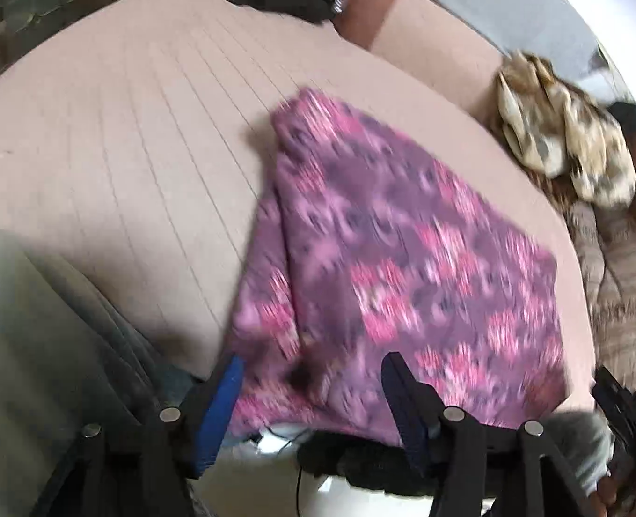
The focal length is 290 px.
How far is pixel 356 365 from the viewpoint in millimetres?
173

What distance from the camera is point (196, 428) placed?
0.206ft

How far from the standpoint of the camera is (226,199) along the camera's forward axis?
213mm

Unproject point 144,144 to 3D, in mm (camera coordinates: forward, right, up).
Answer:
(207, -152, 104)

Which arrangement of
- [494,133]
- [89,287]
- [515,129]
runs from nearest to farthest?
[89,287] < [515,129] < [494,133]

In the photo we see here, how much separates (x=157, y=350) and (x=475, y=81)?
811 millimetres

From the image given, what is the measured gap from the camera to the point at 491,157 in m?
0.51

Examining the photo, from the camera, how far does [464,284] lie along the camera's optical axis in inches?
9.63

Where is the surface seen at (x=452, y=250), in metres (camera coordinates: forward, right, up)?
(0.251, 0.127, 0.009)

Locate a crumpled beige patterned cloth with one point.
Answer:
(562, 136)

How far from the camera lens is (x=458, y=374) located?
0.710ft

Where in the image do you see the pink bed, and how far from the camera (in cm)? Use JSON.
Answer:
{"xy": [127, 131], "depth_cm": 20.6}

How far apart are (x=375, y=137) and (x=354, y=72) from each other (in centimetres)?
28.4

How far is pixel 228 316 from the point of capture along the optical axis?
0.18m

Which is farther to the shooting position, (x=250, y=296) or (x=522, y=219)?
(x=522, y=219)

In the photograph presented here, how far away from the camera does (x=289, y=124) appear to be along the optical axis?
216 mm

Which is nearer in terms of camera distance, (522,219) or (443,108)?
(522,219)

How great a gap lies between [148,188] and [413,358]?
0.24 m

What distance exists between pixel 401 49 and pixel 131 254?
2.274 ft
